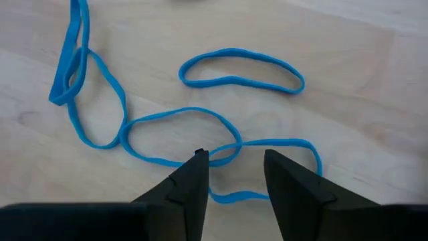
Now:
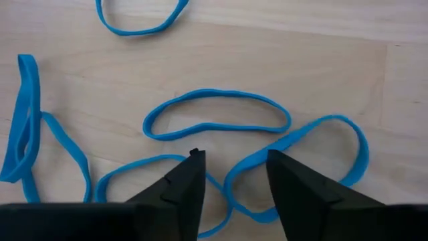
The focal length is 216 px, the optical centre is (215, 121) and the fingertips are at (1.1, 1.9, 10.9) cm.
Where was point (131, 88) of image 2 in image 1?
[170, 40]
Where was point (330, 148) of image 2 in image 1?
[333, 112]
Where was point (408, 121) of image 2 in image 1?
[400, 99]
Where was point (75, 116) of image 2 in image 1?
[117, 58]
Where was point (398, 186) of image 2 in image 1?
[381, 147]
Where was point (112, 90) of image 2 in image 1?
[153, 39]
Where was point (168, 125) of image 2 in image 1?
[200, 74]
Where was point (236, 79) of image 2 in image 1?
[262, 45]
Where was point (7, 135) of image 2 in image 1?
[56, 67]
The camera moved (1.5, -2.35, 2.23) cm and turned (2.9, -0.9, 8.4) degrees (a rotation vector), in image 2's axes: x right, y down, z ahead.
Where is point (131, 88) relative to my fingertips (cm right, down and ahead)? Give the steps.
In image 1: (170, 40)
Lens distortion: small
Corrected for the turn = (170, 40) rotated by (-2.9, 0.9, -8.4) degrees = (164, 59)
Parallax in x = 164 - 131 = 33 px
Pixels from centre = 164 - 215 = -51 px
Depth = (focal length * move right - pixels from centre * move ahead) / parallax = (216 * 1.5 - (-51) * 2.23) / 33 = (324 - (-113.73)) / 33 = 437.73 / 33 = 13.3 cm
Right of the camera = (x - centre x) * depth / focal length = (131 - 215) * 13.3 / 216 = -5.2 cm
Down from the camera = (y - centre y) * depth / focal length = (88 - 121) * 13.3 / 216 = -2.0 cm
Offset = (right, down, depth) - fingertips = (-5.2, -2.0, 13.3) - (1.1, 1.9, 10.9) = (-6.3, -3.9, 2.4) cm
Would closing now pinch that exact spot? no
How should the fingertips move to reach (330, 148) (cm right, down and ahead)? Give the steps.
In image 1: (333, 112)
Lens distortion: small
Corrected for the turn = (333, 112) rotated by (-2.9, 0.9, -8.4) degrees = (335, 105)
Parallax in y = 105 - 148 = -43 px
Pixels from centre = 105 - 121 = -16 px
Depth = (focal length * move down - pixels from centre * move ahead) / parallax = (216 * (-2.35) - (-16) * 2.23) / (-43) = (-507.6 - (-35.68)) / (-43) = -471.92 / (-43) = 11.0 cm
Right of the camera = (x - centre x) * depth / focal length = (330 - 215) * 11.0 / 216 = 5.9 cm
Down from the camera = (y - centre y) * depth / focal length = (148 - 121) * 11.0 / 216 = 1.4 cm
Offset = (right, down, depth) - fingertips = (5.9, 1.4, 11.0) - (1.1, 1.9, 10.9) = (4.8, -0.5, 0.1) cm
Would closing now pinch that exact spot? maybe
